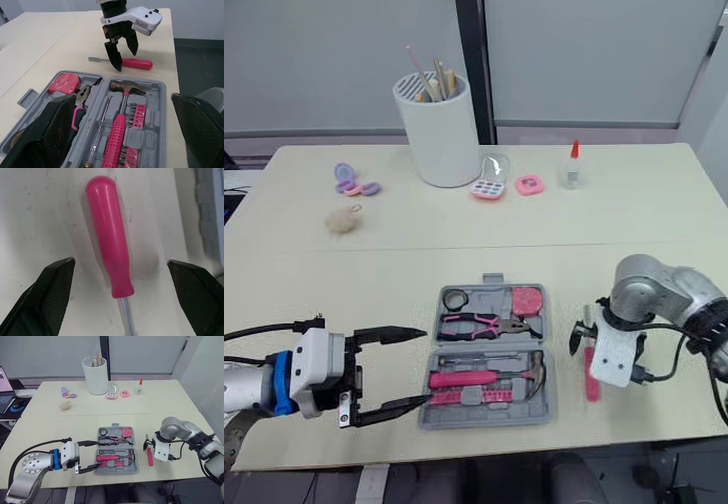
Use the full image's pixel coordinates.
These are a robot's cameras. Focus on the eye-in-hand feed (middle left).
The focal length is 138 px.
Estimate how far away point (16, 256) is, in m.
0.102
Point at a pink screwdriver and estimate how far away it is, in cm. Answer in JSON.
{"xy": [110, 238], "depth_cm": 8.9}
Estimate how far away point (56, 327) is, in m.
0.069
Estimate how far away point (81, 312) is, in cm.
11.8
